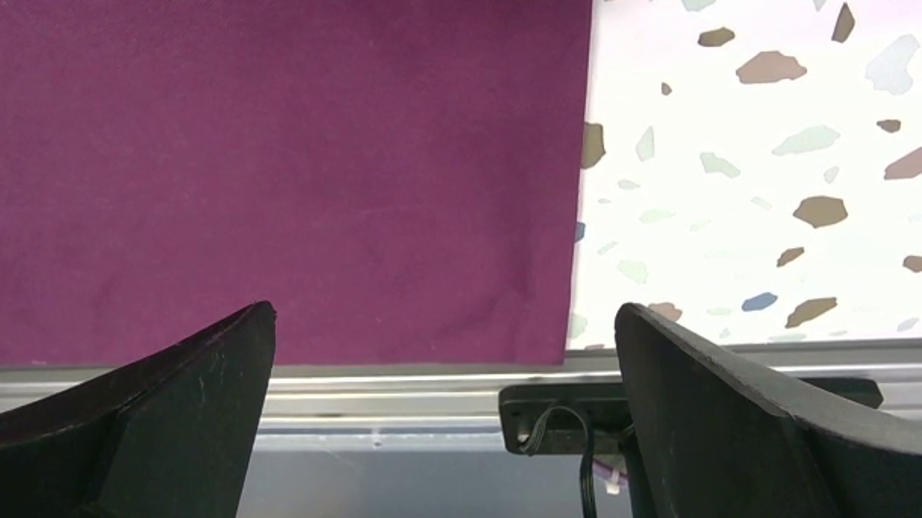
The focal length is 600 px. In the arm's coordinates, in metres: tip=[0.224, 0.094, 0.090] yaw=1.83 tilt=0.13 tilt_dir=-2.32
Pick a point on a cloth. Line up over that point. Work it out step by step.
Cloth: at (294, 90)
Where the gripper would land: (461, 129)
Offset right in the image ≈ -0.057 m
Offset up in the image ≈ 0.015 m
Image right, in the arm's axes = (cos(yaw), sin(yaw)) = (cos(1.83), sin(1.83)) = (-0.256, 0.967)
Image up, in the arm's axes = (-sin(yaw), cos(yaw)) = (-0.967, -0.256)
Move = offset right × image right + offset up × image up = -0.057 × (-0.256, 0.967) + 0.015 × (-0.967, -0.256) = (0.000, -0.059) m
Target = tip + move = (0.224, 0.094) + (0.000, -0.059) = (0.224, 0.035) m
Distance to move = √(0.000² + (-0.059)²) = 0.059 m
Lined up to begin with (within 0.02 m)? 0.059 ≥ 0.02, so no
